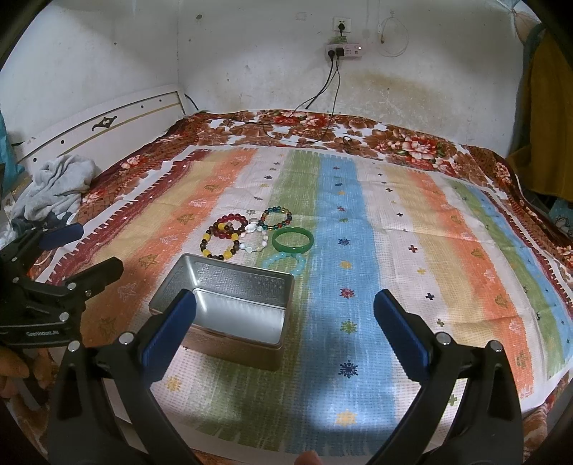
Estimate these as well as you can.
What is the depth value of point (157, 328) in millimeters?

71

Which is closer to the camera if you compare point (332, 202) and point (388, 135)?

point (332, 202)

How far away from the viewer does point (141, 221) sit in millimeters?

418

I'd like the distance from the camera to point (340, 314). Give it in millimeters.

271

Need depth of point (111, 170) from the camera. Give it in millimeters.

638

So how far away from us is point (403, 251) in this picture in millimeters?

372

